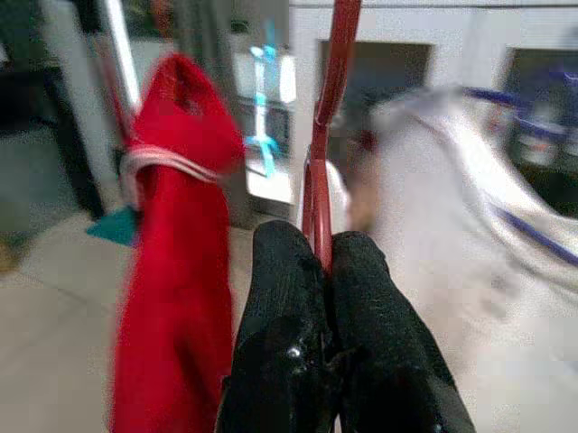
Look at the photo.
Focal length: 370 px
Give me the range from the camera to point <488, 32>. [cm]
64.3 cm.
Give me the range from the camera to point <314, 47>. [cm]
78.3 cm.
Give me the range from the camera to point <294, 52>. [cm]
80.6 cm.
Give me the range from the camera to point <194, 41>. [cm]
115.3 cm.
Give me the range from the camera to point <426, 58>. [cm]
71.2 cm.
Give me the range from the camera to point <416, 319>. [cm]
6.6 cm.
